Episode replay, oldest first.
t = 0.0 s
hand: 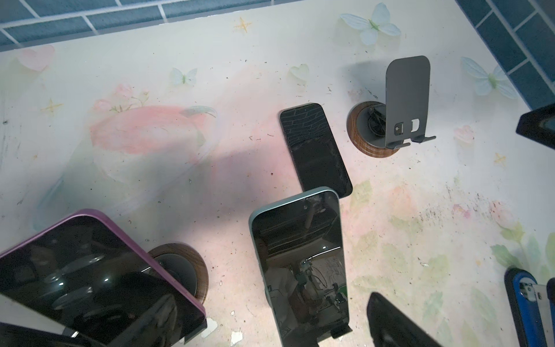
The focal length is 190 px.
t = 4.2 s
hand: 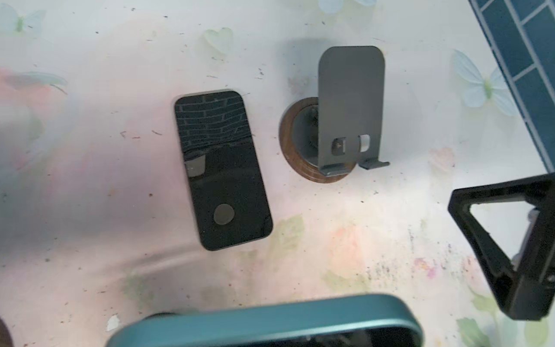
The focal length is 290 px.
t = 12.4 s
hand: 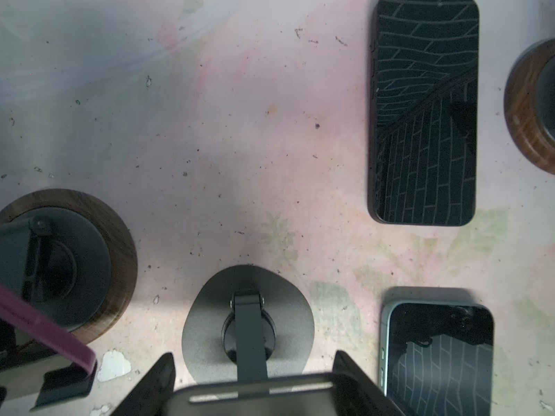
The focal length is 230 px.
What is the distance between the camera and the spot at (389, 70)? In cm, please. 17.6cm.
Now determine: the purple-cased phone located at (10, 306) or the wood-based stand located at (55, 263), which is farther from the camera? The wood-based stand.
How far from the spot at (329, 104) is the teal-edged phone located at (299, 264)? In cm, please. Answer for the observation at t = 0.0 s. 26.7cm.
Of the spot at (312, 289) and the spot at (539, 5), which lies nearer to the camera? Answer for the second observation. The spot at (312, 289).
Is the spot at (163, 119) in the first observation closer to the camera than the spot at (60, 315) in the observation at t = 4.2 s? No.
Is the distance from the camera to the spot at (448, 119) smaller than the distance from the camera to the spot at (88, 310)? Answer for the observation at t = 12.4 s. No.
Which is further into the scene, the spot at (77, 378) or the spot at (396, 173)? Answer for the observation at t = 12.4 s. The spot at (396, 173).
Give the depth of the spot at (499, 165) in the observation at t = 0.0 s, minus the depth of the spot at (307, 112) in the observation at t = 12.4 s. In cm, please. 15.2cm.
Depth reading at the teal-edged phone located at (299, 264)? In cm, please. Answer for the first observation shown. 15.6cm.
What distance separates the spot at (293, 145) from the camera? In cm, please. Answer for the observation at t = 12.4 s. 16.6cm.
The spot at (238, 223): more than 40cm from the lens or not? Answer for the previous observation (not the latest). No.
